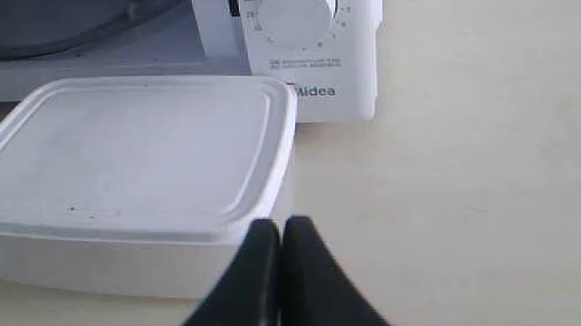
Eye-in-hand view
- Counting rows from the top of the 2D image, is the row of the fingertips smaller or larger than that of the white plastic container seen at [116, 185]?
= larger
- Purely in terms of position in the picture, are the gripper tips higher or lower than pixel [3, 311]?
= higher
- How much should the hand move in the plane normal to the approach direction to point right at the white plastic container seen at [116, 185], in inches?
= 3.4 left, 2.9 down
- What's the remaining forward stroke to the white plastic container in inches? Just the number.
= 6.6
